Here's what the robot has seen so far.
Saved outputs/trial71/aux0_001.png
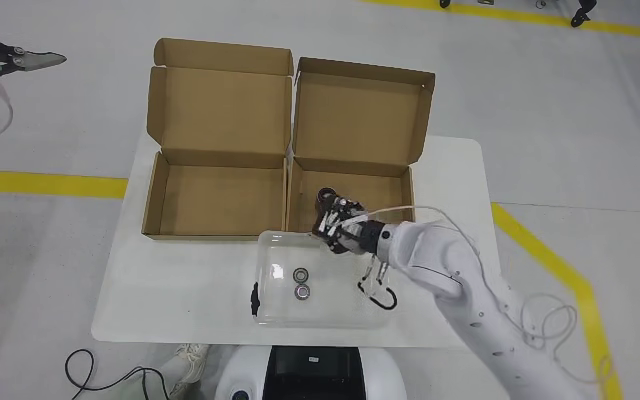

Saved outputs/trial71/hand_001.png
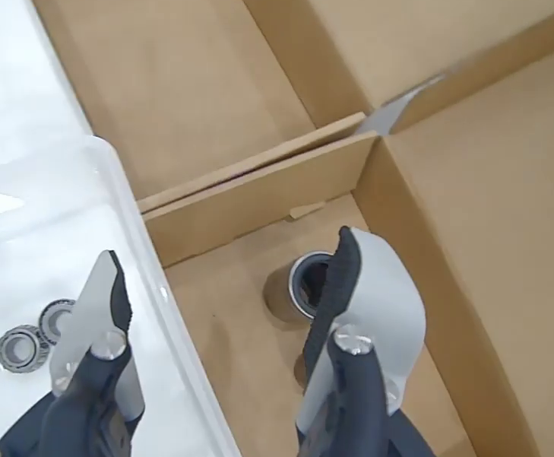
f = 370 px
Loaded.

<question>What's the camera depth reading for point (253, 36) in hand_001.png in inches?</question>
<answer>14.9</answer>
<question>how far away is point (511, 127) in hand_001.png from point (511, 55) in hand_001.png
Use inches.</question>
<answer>1.9</answer>
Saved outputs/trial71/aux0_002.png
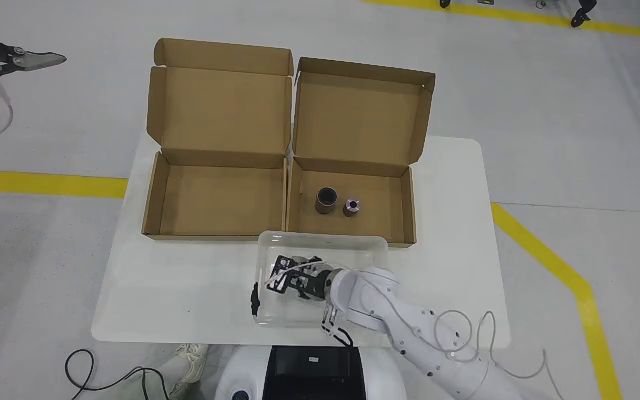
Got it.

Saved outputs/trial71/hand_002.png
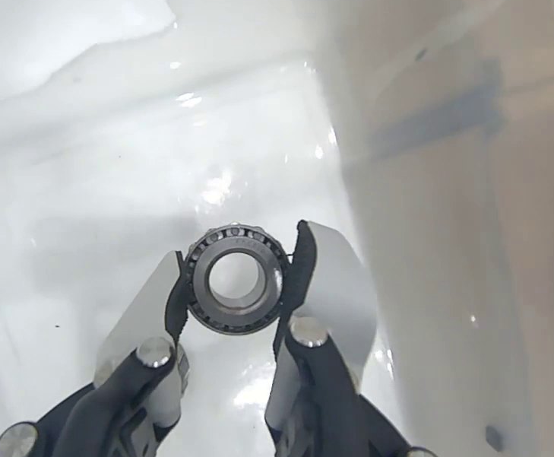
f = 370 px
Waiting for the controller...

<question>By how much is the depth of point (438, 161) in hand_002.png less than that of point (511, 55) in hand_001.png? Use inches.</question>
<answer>5.4</answer>
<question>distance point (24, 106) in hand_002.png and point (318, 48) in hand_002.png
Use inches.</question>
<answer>4.5</answer>
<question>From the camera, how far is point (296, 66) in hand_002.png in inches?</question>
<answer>6.1</answer>
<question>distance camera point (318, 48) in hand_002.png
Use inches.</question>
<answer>6.0</answer>
